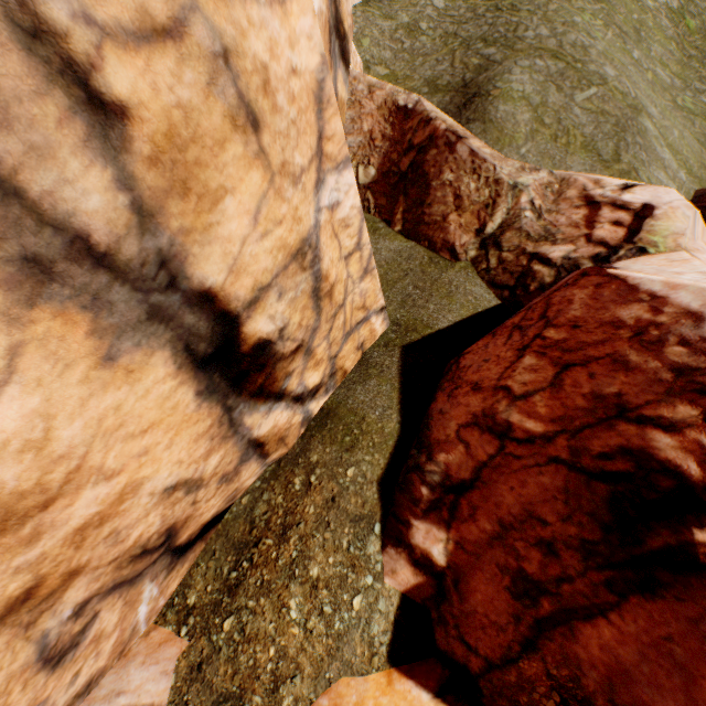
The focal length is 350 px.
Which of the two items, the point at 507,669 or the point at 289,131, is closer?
the point at 289,131

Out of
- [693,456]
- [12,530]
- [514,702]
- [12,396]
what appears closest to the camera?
[12,396]

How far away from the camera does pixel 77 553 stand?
411cm

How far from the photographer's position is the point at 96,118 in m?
2.57

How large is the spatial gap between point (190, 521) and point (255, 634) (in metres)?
2.11

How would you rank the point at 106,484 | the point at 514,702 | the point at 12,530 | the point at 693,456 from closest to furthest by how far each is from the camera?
the point at 12,530 → the point at 106,484 → the point at 693,456 → the point at 514,702

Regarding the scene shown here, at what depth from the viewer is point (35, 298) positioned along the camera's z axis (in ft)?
8.87

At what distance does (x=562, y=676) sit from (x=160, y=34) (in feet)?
27.2

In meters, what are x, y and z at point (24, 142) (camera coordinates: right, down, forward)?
(-2.14, -1.37, 2.30)

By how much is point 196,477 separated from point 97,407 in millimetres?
2400

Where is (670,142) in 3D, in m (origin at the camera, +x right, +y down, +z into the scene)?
(12.24, -8.11, 13.62)

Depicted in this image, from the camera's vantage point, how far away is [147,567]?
5.51m

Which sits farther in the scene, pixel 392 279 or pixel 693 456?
pixel 392 279

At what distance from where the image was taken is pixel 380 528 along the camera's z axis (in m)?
6.58

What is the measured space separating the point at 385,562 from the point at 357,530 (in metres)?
0.71

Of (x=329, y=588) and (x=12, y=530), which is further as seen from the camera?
(x=329, y=588)

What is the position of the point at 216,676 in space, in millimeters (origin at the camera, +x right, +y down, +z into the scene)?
(-2124, 5048, 5504)

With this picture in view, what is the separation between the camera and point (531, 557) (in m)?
5.39

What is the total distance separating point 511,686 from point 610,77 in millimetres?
19956

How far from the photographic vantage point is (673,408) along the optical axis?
4.80m

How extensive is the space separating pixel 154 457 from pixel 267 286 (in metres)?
2.68

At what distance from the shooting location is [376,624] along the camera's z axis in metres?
5.86

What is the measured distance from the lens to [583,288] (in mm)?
6715
